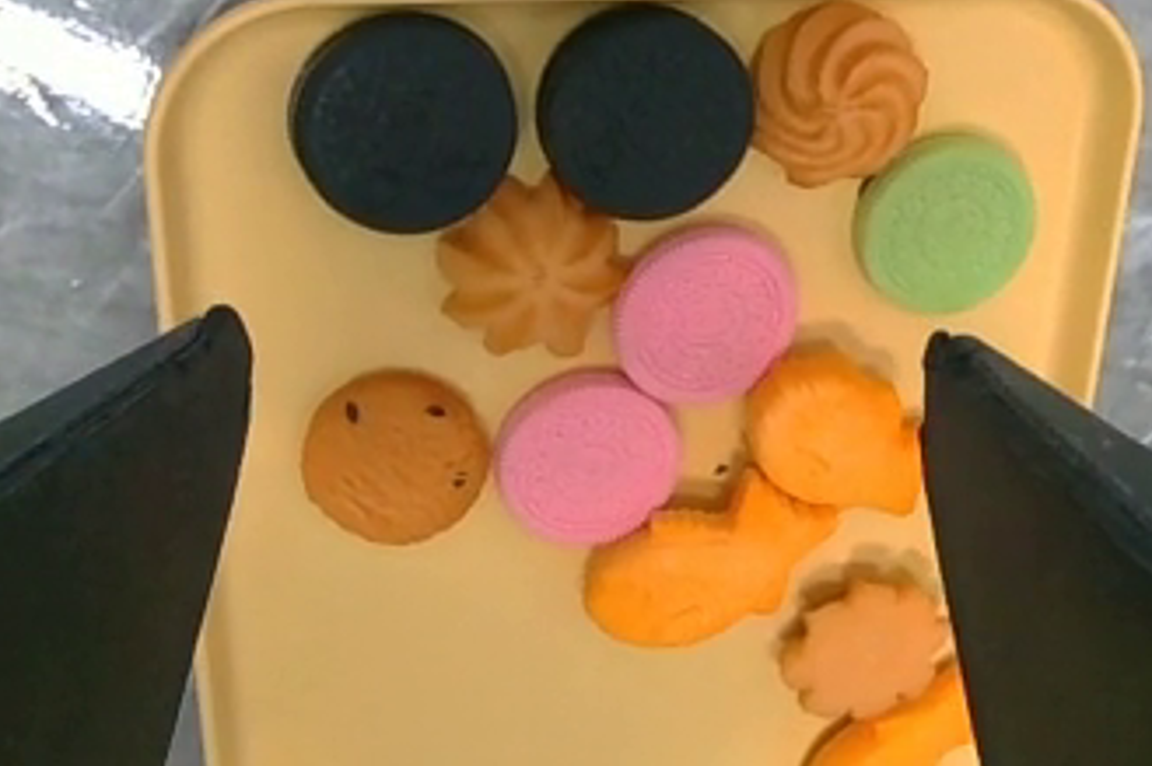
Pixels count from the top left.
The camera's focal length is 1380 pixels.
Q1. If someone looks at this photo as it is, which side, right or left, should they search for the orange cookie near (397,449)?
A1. Left.

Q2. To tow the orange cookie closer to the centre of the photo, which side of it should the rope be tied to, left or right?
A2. Right.

